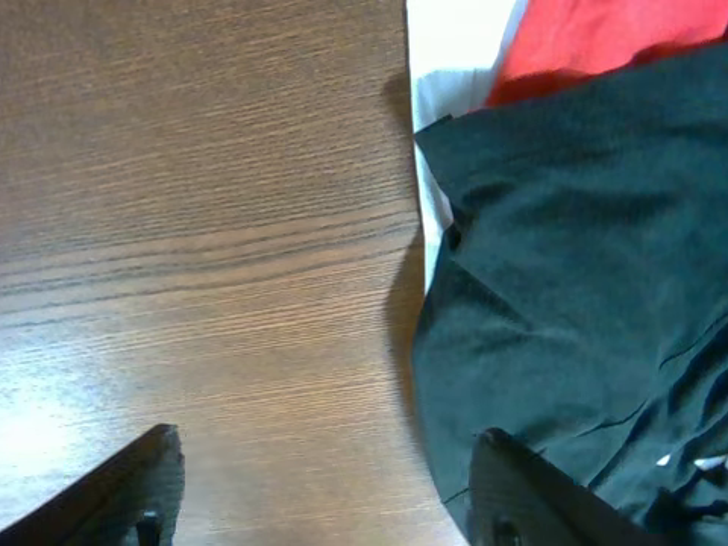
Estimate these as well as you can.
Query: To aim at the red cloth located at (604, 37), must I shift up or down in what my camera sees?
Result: Up, as the camera sees it.
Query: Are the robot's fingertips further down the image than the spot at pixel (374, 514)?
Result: No.
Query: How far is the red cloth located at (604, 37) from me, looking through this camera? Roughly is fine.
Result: Roughly 0.18 meters from the viewpoint.
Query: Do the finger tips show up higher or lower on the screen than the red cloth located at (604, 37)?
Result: The finger tips are lower in the image.
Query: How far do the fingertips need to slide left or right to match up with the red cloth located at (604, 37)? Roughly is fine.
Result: Looks like 0.10 meters right.
